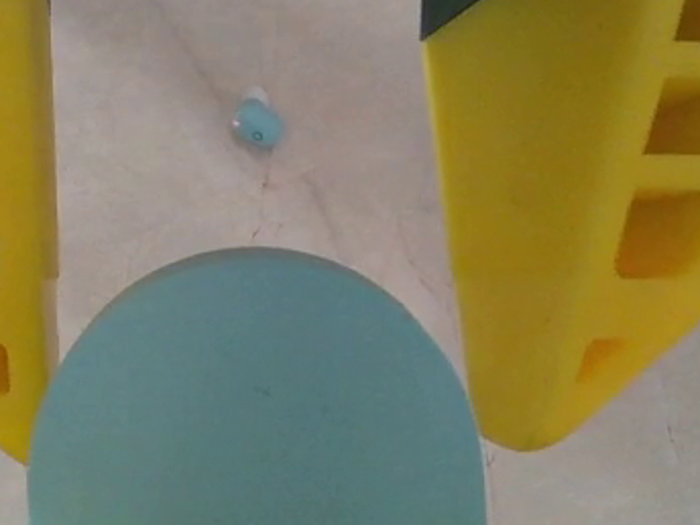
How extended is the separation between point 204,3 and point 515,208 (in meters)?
0.302

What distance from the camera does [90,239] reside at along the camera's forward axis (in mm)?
322

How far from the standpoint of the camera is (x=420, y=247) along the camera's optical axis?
0.351 m

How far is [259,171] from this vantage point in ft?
1.136

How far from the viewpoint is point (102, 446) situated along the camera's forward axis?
0.065 m

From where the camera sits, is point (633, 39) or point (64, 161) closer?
point (633, 39)

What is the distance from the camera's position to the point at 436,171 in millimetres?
372

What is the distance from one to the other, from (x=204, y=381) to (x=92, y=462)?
0.012 metres

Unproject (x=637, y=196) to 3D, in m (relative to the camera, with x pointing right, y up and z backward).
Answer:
(0.030, 0.007, -0.088)

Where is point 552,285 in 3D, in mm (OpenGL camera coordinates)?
(22, -3, -91)

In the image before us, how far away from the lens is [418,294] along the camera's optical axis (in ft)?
1.130

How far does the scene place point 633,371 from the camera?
0.304ft

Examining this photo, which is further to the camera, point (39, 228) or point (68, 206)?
point (68, 206)

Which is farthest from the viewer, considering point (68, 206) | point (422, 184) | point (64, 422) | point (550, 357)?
point (422, 184)

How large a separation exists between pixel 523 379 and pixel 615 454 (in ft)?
0.877

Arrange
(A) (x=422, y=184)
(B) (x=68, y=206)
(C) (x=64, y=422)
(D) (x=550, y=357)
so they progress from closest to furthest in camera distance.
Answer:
(C) (x=64, y=422) → (D) (x=550, y=357) → (B) (x=68, y=206) → (A) (x=422, y=184)

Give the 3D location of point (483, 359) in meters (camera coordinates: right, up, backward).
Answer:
(0.017, -0.013, -0.107)

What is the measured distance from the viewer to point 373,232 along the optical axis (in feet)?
1.143

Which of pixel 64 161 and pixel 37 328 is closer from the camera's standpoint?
pixel 37 328

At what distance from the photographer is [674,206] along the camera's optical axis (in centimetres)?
9.0

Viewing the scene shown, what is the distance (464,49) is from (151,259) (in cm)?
24.0

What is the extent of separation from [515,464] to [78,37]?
26.2cm
